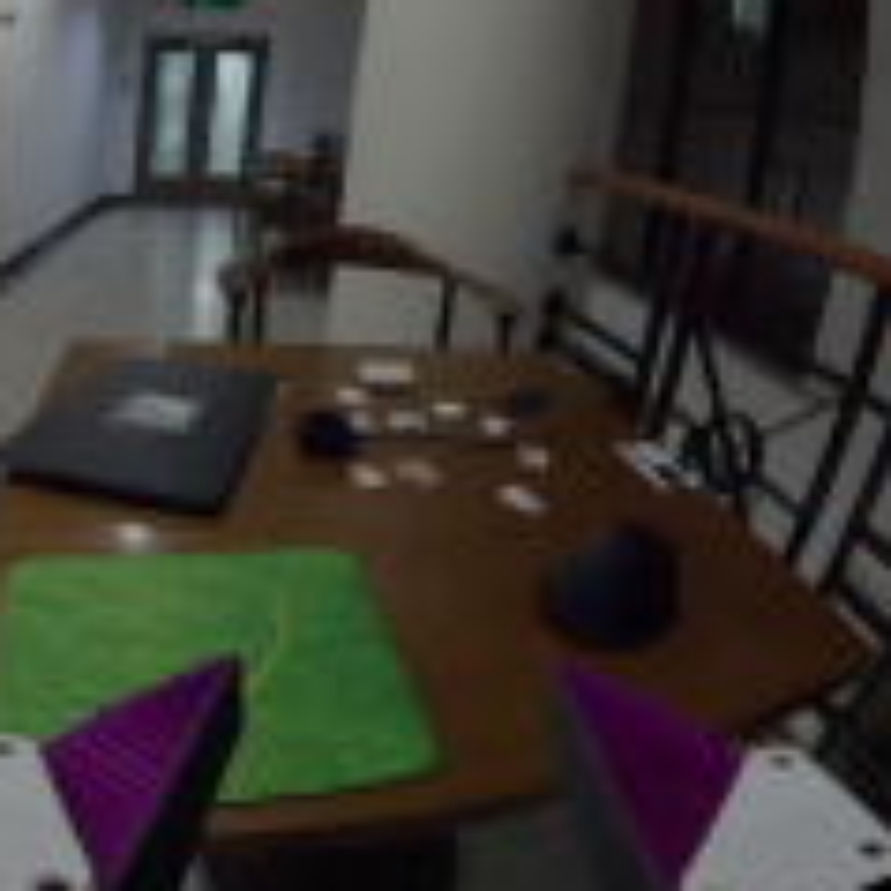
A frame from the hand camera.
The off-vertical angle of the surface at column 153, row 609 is 89°.
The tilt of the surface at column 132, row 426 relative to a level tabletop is 1°.
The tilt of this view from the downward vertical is 64°.
